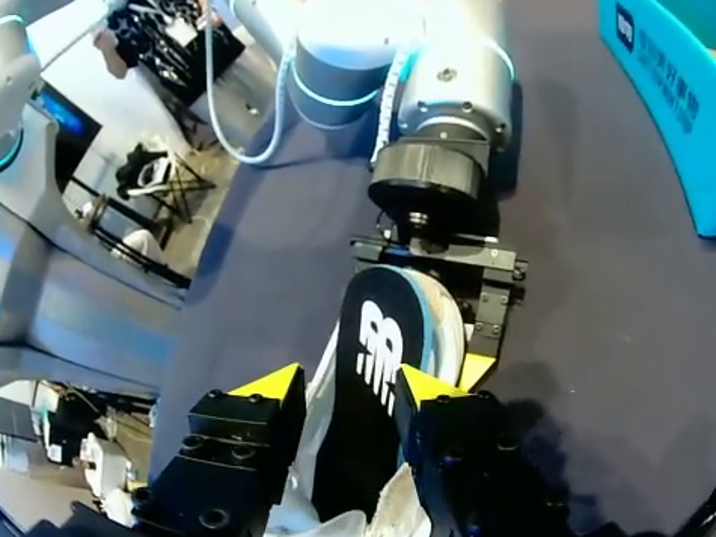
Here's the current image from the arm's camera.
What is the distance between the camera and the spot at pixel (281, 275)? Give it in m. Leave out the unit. 0.366
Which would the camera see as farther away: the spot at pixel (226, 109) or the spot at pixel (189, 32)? spot at pixel (226, 109)
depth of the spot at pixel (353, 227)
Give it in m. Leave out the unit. 0.346
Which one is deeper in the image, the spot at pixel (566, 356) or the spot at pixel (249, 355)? spot at pixel (249, 355)
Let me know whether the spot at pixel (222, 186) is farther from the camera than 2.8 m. no
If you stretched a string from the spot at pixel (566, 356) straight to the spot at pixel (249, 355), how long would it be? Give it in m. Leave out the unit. 0.316
